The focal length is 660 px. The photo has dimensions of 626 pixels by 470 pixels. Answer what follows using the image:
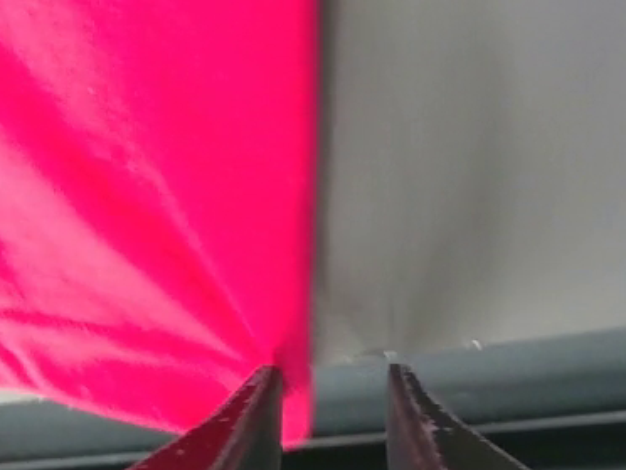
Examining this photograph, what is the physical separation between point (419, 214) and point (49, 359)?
0.097 m

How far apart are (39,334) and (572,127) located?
0.128 meters

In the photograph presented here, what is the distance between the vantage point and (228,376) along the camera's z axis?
149 millimetres

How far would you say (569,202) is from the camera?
0.397 feet

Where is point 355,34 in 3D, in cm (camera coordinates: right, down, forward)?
(0.8, -3.5, 11.8)

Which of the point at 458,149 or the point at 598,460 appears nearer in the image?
the point at 458,149

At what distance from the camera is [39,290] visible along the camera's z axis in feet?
0.513

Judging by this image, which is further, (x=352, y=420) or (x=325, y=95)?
(x=352, y=420)

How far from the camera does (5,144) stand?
139 millimetres

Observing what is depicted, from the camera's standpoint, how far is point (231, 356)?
0.480ft

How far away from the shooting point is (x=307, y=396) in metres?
0.153

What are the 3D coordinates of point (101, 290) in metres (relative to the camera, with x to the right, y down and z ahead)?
(-0.047, 0.013, 0.150)

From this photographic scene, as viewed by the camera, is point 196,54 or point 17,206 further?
point 17,206

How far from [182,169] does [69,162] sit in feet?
0.082

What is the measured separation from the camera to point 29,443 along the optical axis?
0.208 m

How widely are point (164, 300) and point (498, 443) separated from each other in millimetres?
86

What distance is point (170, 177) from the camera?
132 mm

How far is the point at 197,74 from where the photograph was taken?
0.403 ft

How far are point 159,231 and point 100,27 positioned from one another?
4.0 centimetres

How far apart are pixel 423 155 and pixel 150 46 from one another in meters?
0.053

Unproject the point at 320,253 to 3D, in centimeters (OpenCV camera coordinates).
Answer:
(0.2, 0.4, 14.1)

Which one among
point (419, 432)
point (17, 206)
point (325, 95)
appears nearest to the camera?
point (419, 432)

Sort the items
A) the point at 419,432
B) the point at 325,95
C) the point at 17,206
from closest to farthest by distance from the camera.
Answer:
the point at 419,432
the point at 325,95
the point at 17,206
